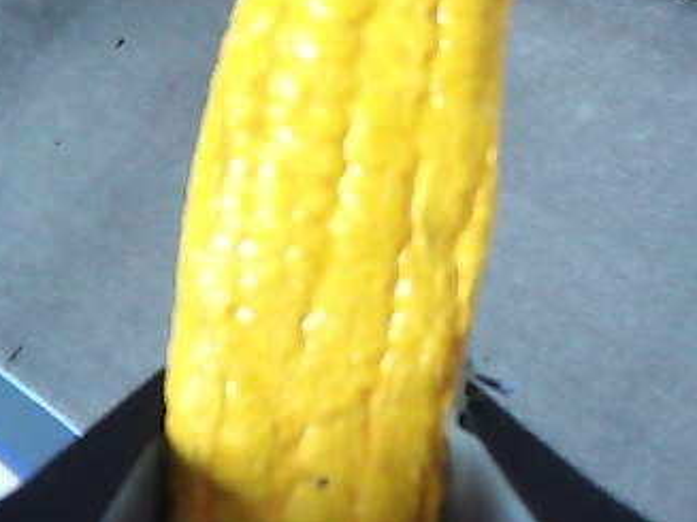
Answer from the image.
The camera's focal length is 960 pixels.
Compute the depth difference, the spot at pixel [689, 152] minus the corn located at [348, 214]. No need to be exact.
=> 271 mm
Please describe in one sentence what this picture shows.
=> The picture shows a close view of a yellow ear of corn above a grey surface, with dark, out-of-focus gripper parts at the lower edge.
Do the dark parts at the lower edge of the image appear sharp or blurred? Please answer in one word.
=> Blurred
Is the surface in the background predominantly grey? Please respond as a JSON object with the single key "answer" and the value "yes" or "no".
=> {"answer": "yes"}
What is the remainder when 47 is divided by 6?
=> The remainder is 5.
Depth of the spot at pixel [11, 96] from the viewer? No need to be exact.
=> 472 mm
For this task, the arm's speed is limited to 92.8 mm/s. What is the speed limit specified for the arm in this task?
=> The arm's speed limit is 92.8 mm/s.
